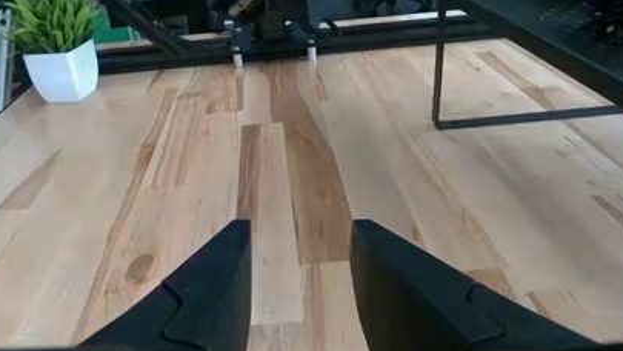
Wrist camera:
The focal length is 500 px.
The actual distance between the spot at <460, 71> and the spot at <54, 117> is close to 50 cm.
Of the spot at <460, 71> and the spot at <616, 205>, nearest the camera position is the spot at <616, 205>.
From the viewpoint of this photo, the spot at <80, 16> is 57 cm away.
The distance separating the spot at <445, 148> and the spot at <237, 207> is roughly 20 cm.
Along the optical axis, the spot at <193, 114> lies beyond the spot at <445, 148> by 10 cm.
The spot at <616, 205> lies at a distance from the spot at <80, 16> of about 57 cm.
The camera depth at the spot at <54, 117> is 58 cm.
